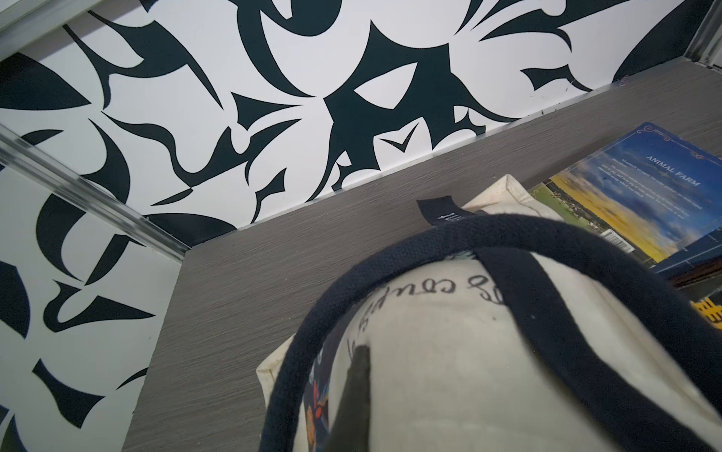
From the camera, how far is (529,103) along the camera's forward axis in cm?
52.4

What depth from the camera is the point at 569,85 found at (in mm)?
511

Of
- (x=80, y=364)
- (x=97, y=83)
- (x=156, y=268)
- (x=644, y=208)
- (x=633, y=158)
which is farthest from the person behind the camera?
(x=156, y=268)

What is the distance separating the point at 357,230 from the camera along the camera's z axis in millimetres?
484

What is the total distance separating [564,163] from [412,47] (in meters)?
0.319

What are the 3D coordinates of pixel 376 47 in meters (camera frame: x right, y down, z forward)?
(0.013, -0.260, 0.411)

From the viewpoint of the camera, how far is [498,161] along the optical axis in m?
0.478

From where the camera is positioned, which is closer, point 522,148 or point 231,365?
point 231,365

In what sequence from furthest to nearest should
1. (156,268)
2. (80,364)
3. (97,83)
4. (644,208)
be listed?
1. (156,268)
2. (80,364)
3. (97,83)
4. (644,208)

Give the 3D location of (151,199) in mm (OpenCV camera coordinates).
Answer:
(-459, -35, 532)

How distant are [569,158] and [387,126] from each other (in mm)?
326

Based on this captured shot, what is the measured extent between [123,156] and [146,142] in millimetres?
57

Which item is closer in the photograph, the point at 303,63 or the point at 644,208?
the point at 644,208

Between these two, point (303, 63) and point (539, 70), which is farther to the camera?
point (539, 70)

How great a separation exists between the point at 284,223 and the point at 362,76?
0.323 meters

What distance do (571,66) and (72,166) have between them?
0.950m

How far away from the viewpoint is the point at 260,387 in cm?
37.2

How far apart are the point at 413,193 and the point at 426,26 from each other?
0.850 feet

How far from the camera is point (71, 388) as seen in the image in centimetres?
40.2

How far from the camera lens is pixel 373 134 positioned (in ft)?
1.687

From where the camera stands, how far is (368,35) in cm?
39.9

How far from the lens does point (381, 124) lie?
0.502 metres

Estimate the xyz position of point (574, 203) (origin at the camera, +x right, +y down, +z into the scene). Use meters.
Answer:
(0.272, -0.017, 0.332)
